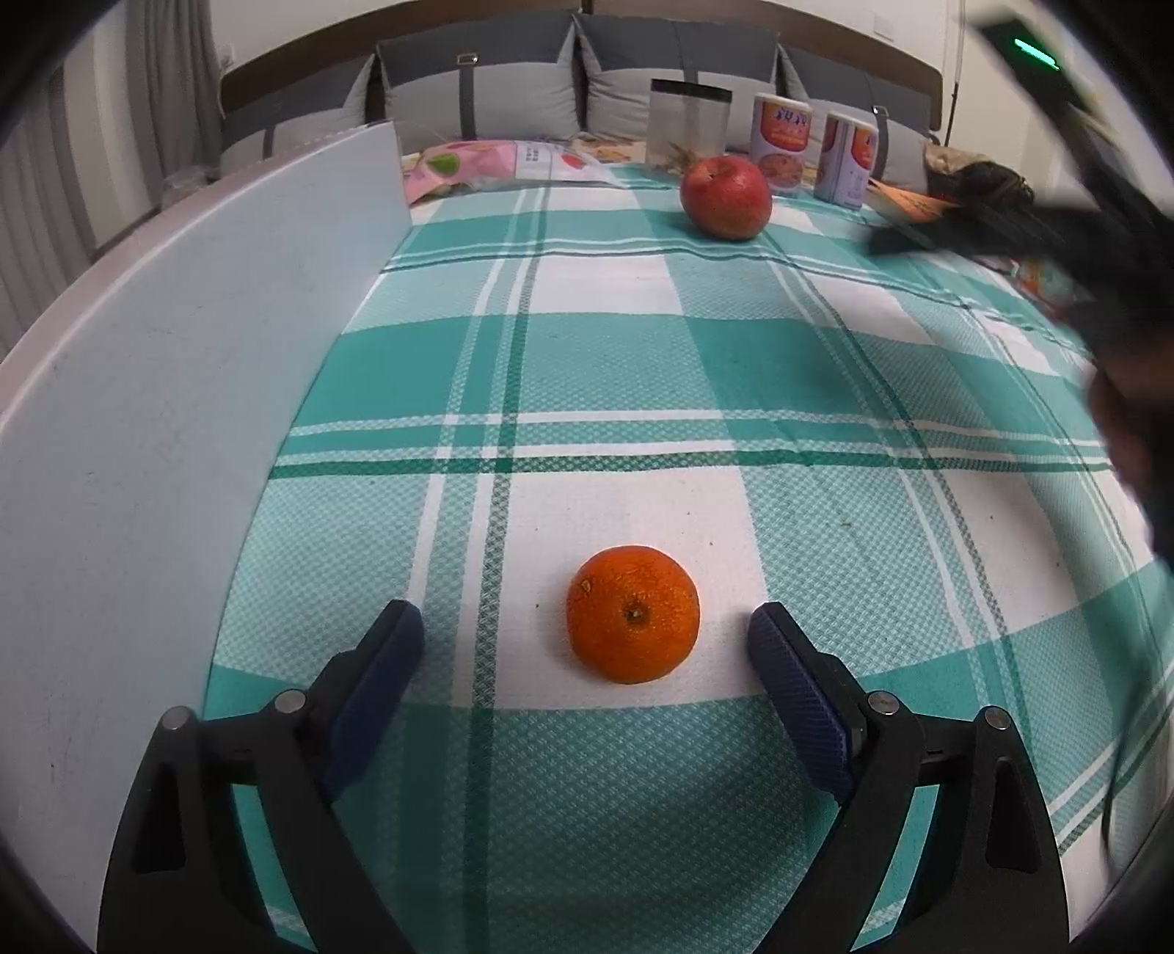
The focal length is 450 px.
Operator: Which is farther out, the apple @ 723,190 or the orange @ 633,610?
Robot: The apple is further.
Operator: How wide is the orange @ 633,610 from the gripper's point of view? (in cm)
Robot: I'd put it at 3.0 cm.
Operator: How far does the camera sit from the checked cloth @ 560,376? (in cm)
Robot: Looks like 17.9 cm.
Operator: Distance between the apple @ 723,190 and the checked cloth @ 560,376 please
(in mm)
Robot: approx 193 mm
